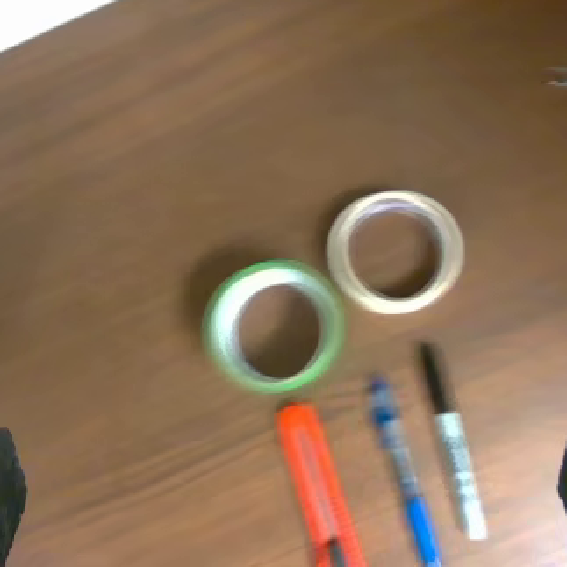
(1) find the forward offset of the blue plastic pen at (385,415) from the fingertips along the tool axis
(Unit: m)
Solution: Close to 0.259 meters.
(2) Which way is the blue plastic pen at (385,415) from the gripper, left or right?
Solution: It's right for the blue plastic pen at (385,415).
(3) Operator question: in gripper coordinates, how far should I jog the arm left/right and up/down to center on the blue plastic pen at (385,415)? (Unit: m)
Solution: Go 0.063 meters to the right and 0.214 meters down.
